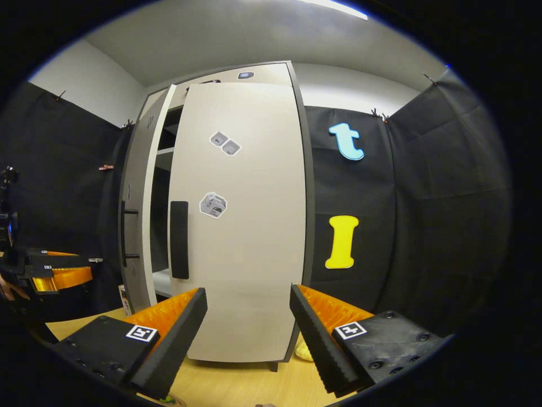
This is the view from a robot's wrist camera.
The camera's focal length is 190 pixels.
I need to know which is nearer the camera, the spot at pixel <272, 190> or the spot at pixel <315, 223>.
spot at pixel <272, 190>
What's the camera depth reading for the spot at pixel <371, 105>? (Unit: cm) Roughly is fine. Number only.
98
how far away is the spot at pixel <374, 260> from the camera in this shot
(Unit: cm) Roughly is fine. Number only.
81
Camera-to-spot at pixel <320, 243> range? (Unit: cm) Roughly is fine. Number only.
86
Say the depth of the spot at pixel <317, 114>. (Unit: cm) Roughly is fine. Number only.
95
